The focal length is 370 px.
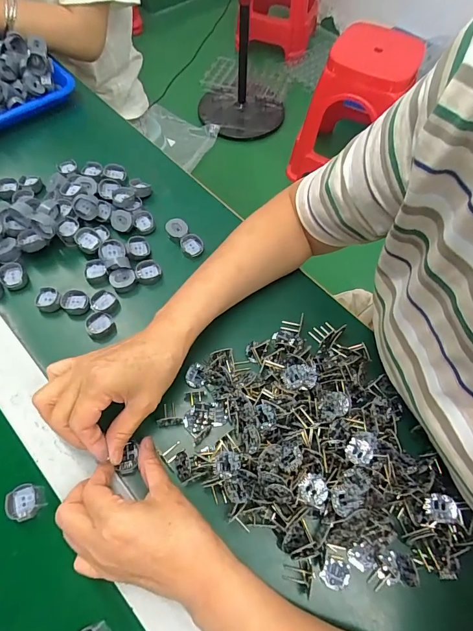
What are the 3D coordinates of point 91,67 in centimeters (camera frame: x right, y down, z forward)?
(-28.3, -48.2, 71.3)

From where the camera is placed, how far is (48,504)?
13.90 inches

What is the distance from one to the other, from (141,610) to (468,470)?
28.2 centimetres

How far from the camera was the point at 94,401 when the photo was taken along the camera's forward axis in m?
0.289

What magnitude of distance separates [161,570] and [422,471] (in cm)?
24.0

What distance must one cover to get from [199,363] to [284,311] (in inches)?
4.63

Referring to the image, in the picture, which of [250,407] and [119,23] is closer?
[250,407]

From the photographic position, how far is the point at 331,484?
1.064 feet

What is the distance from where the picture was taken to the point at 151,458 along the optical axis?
329 mm

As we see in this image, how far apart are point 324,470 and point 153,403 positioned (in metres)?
0.163

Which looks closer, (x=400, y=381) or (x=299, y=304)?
(x=400, y=381)

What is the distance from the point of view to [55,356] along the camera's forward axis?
388mm

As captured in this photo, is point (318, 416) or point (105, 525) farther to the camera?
point (318, 416)

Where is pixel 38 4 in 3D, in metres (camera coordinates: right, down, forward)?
(-0.296, -0.465, 0.549)

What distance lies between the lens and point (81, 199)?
0.436m

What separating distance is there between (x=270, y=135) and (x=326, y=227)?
1383mm

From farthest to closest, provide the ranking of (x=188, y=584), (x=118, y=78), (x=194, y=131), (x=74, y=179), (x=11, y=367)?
(x=194, y=131) > (x=118, y=78) > (x=74, y=179) > (x=11, y=367) > (x=188, y=584)

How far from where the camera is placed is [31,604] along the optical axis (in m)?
0.307

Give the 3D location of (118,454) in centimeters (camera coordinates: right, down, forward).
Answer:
(-10.2, 12.0, 31.6)

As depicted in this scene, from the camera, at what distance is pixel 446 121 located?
230mm

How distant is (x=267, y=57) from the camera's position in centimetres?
177.9

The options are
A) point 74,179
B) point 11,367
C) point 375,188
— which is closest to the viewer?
point 375,188

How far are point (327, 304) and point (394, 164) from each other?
18.7cm
